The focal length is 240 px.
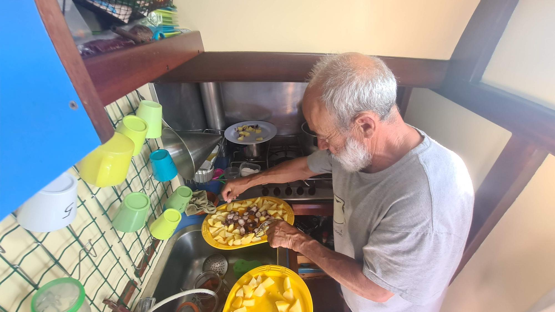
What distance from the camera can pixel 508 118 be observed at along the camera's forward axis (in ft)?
2.71

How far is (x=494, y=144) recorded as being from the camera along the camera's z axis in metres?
0.92

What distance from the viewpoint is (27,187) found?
24 cm

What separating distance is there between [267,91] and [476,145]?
1.15 m

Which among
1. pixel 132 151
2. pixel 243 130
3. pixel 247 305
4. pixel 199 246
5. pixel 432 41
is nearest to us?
pixel 132 151

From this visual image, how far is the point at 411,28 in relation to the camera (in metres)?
1.04

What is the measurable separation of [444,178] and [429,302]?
1.59 ft

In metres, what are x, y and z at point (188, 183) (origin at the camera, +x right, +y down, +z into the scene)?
(-0.50, 0.16, 1.36)

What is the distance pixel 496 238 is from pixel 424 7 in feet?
3.21

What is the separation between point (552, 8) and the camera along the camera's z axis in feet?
2.42

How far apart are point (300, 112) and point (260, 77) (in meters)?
0.63

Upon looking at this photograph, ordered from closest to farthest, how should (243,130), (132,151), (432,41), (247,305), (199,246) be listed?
(132,151) < (247,305) < (432,41) < (199,246) < (243,130)

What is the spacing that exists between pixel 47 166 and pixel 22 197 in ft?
0.13

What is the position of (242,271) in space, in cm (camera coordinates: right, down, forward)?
(-17, 56, 117)

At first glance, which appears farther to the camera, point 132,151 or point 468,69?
point 468,69

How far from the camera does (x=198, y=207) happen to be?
1.21 meters

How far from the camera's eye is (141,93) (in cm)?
101

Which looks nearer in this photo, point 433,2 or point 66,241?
point 66,241

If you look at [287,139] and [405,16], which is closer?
[405,16]

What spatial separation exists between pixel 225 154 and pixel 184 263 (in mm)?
696

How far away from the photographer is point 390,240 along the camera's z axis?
0.69 m

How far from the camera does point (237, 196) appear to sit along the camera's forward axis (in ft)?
4.29

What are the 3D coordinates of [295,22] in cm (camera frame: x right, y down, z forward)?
(8, -55, 100)
